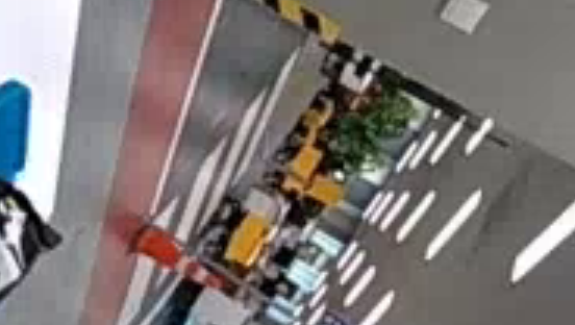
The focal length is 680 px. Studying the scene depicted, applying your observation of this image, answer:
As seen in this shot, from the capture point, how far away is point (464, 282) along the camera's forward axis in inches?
255.87

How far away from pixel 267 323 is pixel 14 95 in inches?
341.77

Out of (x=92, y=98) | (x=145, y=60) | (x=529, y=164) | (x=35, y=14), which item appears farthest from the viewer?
(x=529, y=164)

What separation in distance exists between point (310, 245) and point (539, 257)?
5357 millimetres

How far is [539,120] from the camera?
2590 millimetres

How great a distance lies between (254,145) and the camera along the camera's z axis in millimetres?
7966

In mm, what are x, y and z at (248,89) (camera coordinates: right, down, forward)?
(-363, -652, 5980)

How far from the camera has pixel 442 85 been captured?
2.653 meters

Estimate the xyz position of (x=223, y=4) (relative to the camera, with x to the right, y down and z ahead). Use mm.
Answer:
(-387, -936, 3960)

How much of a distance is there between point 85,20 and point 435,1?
1.278 metres

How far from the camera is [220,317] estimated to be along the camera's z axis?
26.356 ft

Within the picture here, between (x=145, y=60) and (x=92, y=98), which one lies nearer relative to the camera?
(x=92, y=98)

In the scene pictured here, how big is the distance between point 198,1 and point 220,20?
20.65 inches

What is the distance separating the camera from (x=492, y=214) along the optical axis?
271.14 inches

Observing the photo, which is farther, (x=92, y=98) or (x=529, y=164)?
(x=529, y=164)

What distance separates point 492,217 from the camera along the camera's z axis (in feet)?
22.519

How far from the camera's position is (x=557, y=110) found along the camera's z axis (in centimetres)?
254.1

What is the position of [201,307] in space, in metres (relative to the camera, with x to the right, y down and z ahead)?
(-1.039, 1.717, 8.013)

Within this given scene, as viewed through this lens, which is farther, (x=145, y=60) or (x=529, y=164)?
(x=529, y=164)

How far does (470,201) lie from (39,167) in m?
7.375

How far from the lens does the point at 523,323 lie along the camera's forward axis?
4985mm

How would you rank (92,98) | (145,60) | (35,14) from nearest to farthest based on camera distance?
(35,14)
(92,98)
(145,60)

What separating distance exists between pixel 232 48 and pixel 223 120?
1.068 m
